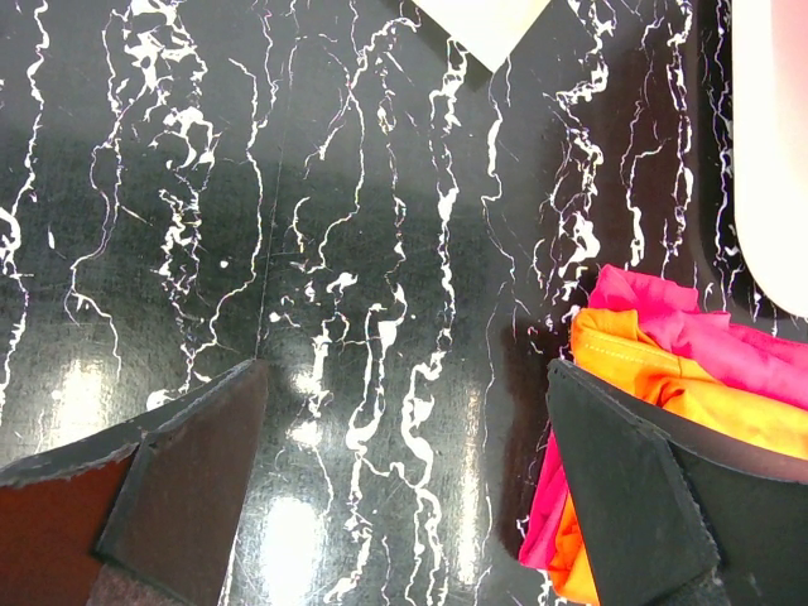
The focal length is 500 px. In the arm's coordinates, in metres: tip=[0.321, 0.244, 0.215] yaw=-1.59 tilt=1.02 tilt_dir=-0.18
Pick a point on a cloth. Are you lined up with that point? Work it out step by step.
Cloth: pixel (610, 344)
Going straight down, the gripper lands at: (334, 374)
Offset right in the picture ≈ 0.175 m
Offset up in the picture ≈ 0.018 m
Picture right, in the arm's axes = (cos(yaw), sin(yaw)) = (cos(-1.59), sin(-1.59)) = (-0.019, -1.000)
Picture up, in the arm's axes = (-sin(yaw), cos(yaw)) = (1.000, -0.019)
Move = offset right × picture right + offset up × picture up = 0.175 × (-0.019, -1.000) + 0.018 × (1.000, -0.019) = (0.015, -0.175) m
Target = tip + move = (0.321, 0.244) + (0.015, -0.175) = (0.336, 0.069) m
Distance to move = √(0.015² + (-0.175)²) = 0.176 m
Lined up (within 0.02 m)? 0.176 ≥ 0.02, so no
